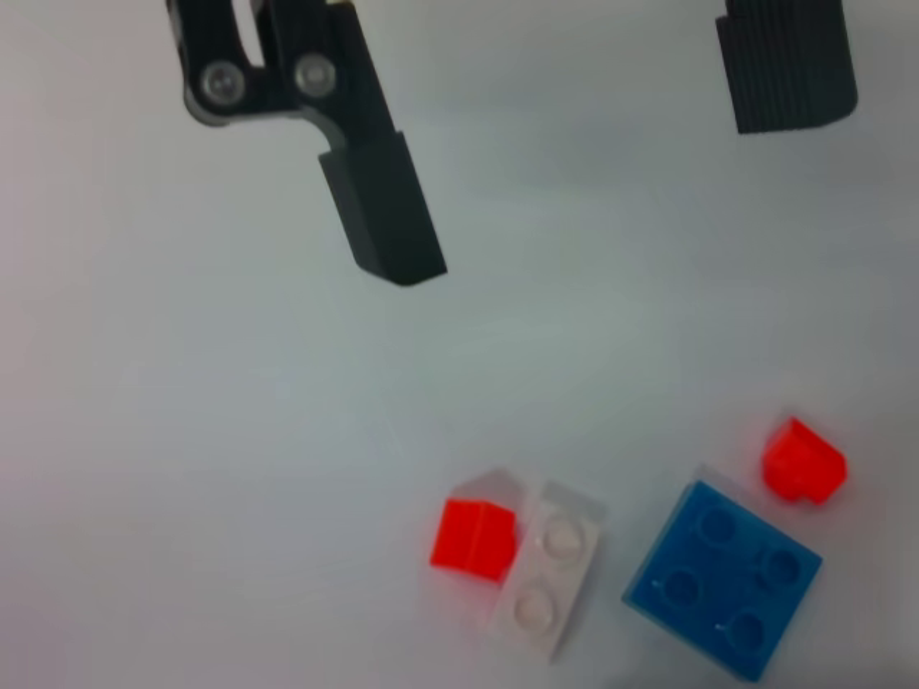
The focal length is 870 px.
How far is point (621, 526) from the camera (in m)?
0.198
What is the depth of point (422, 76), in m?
0.233
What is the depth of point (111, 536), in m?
0.198
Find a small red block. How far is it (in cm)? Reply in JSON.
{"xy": [801, 467], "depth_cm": 19.2}
